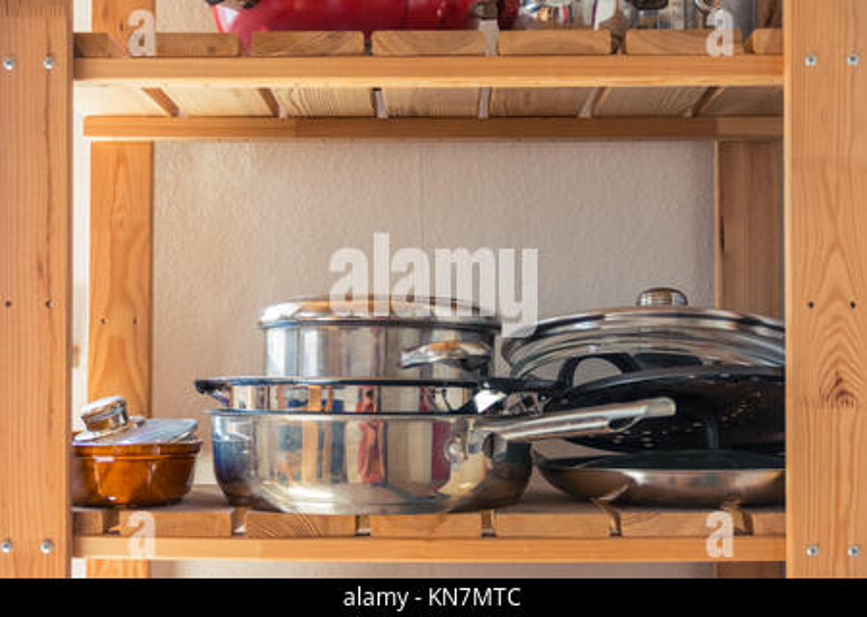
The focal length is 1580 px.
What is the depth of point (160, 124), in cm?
153.4
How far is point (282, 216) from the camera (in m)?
1.604
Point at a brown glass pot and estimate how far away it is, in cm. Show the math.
Location: (133, 473)
Edges: (72, 479), (193, 467)
Size in pixels = sqrt((193 - 72)^2 + (479 - 467)^2) = 122 px
Real size ≈ 9.7 cm
Depth = focal length * real size / size in pixels = 1580 * 9.7 / 122 = 125.6 cm
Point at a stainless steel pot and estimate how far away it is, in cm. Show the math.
Location: (392, 457)
Edges: (214, 469), (673, 411)
Size in pixels = sqrt((673 - 214)^2 + (469 - 411)^2) = 463 px
Real size ≈ 34.8 cm
Depth = focal length * real size / size in pixels = 1580 * 34.8 / 463 = 118.8 cm
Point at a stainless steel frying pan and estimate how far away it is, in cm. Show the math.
Location: (671, 479)
Edges: (542, 473), (785, 481)
Size in pixels = sqrt((785 - 542)^2 + (481 - 473)^2) = 243 px
Real size ≈ 18.9 cm
Depth = focal length * real size / size in pixels = 1580 * 18.9 / 243 = 122.9 cm
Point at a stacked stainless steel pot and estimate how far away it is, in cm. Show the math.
Location: (386, 411)
Edges: (212, 415), (671, 411)
Size in pixels = sqrt((671 - 212)^2 + (415 - 411)^2) = 459 px
Real size ≈ 34.8 cm
Depth = focal length * real size / size in pixels = 1580 * 34.8 / 459 = 119.8 cm
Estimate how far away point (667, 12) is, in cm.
130.6
